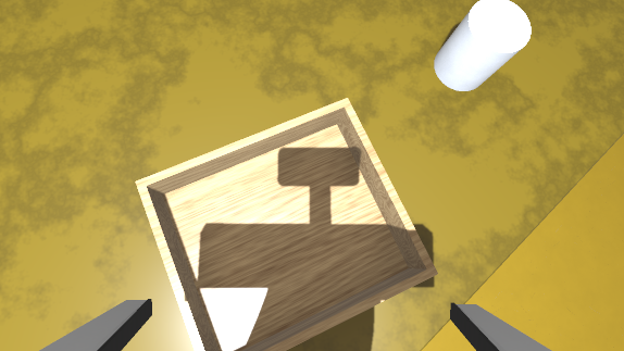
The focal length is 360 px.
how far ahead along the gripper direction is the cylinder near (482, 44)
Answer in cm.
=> 22.2 cm
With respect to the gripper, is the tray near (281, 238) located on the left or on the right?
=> left
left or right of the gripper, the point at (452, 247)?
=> right
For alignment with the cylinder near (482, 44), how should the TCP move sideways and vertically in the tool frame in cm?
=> right 16.8 cm, up 14.9 cm
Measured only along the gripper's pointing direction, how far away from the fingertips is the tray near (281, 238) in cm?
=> 22.4 cm
